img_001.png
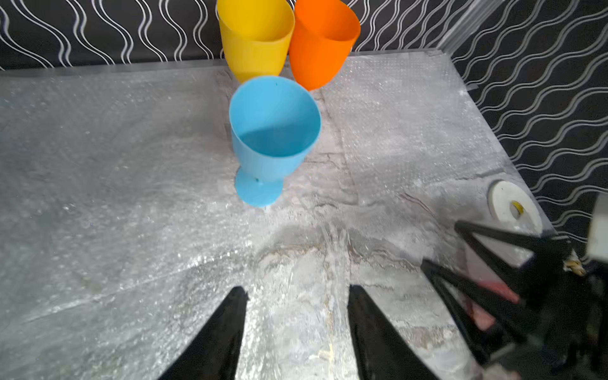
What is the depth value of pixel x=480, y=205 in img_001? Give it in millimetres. 433 mm
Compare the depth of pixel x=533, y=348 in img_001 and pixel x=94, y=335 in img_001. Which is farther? Pixel x=94, y=335 in img_001
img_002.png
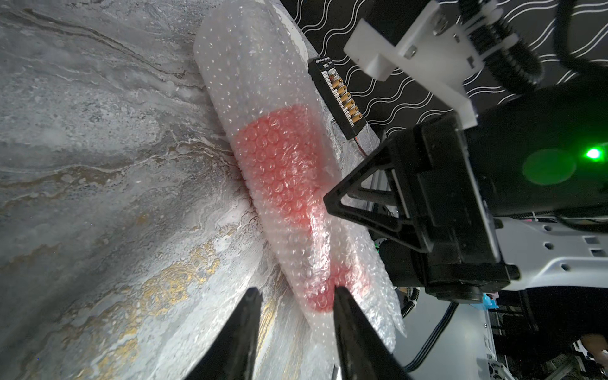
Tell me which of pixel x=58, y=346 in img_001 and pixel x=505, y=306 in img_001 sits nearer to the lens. Pixel x=505, y=306 in img_001
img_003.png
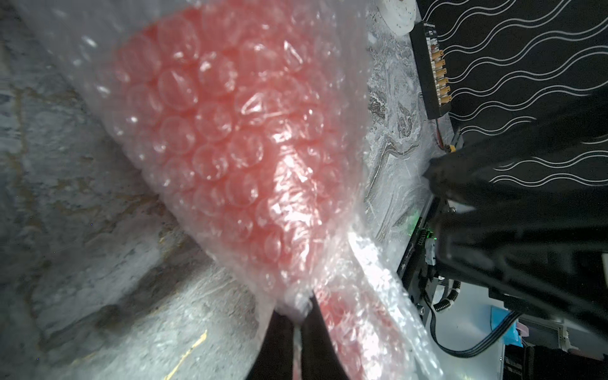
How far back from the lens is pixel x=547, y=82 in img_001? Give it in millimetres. 465 mm
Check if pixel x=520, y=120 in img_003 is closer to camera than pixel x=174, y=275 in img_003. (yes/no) No
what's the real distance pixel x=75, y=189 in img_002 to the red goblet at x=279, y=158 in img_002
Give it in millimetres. 138 mm
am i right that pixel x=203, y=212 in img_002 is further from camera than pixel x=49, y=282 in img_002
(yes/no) Yes
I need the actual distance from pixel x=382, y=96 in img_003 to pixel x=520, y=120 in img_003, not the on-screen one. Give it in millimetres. 346 mm
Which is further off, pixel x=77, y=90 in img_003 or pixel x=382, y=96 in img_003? Pixel x=382, y=96 in img_003
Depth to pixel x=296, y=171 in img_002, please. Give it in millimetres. 178 mm
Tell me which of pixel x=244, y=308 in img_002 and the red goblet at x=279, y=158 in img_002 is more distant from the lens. The red goblet at x=279, y=158 in img_002
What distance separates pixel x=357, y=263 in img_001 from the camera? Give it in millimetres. 333 mm
